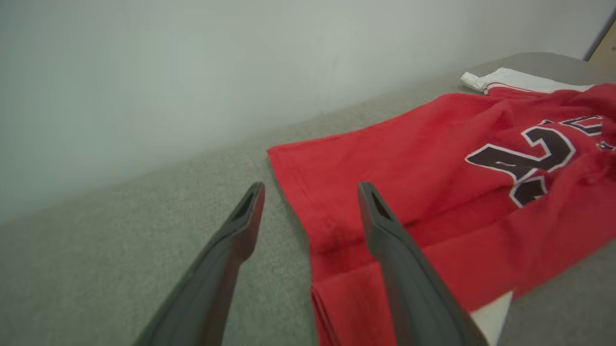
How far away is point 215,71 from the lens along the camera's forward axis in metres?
0.32

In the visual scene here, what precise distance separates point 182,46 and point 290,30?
147 mm

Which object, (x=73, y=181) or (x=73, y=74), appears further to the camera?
(x=73, y=181)

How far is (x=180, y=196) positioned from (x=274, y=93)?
244 mm

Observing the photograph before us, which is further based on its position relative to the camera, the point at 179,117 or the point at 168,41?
the point at 179,117

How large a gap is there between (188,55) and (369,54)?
300 mm

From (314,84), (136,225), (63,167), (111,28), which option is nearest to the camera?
(136,225)

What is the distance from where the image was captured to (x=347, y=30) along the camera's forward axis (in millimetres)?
377

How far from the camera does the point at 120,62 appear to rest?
0.852 ft

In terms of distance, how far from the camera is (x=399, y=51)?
0.45m

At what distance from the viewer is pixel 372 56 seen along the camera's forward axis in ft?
1.40

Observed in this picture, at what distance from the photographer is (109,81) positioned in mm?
264

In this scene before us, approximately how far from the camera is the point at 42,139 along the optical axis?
0.26 meters

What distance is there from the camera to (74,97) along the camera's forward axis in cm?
25.5

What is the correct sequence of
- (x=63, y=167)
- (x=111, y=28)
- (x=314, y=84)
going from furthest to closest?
(x=314, y=84) > (x=63, y=167) > (x=111, y=28)

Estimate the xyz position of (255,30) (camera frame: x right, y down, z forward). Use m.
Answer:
(-0.067, -0.181, 0.312)

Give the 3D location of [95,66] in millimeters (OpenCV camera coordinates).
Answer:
(-231, -110, 250)

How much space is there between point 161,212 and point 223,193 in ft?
0.15

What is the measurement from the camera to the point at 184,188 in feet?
0.64

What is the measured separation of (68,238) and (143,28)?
226mm

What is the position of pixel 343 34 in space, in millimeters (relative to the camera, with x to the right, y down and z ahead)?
(62, -213, 379)

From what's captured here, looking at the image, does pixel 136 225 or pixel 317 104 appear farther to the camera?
pixel 317 104

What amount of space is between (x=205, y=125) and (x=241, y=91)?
2.89 inches
